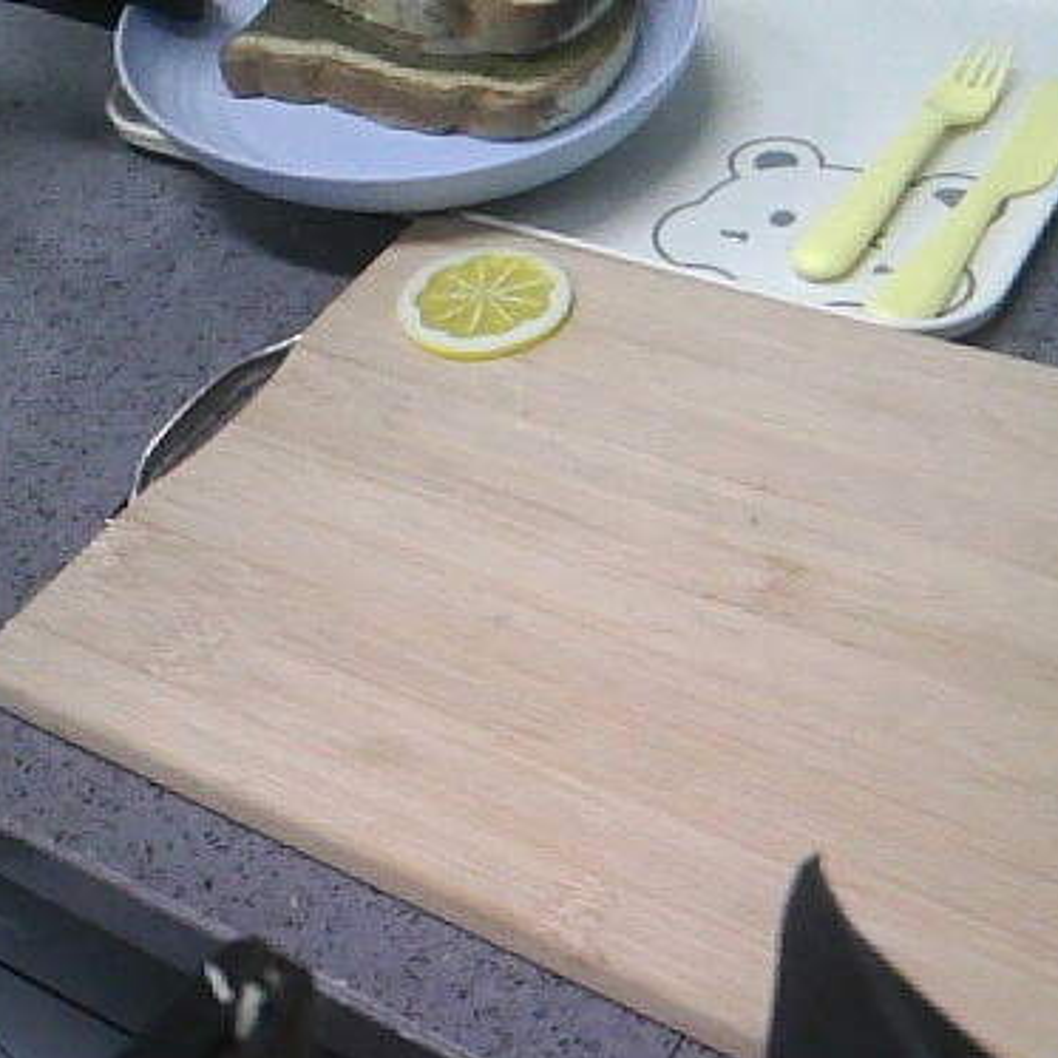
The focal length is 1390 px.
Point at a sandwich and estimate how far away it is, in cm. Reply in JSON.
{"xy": [486, 69], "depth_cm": 52.6}
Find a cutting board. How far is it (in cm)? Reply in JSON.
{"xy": [687, 597], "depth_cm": 37.7}
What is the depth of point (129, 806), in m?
0.368
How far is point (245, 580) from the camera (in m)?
0.394
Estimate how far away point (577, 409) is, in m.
0.430
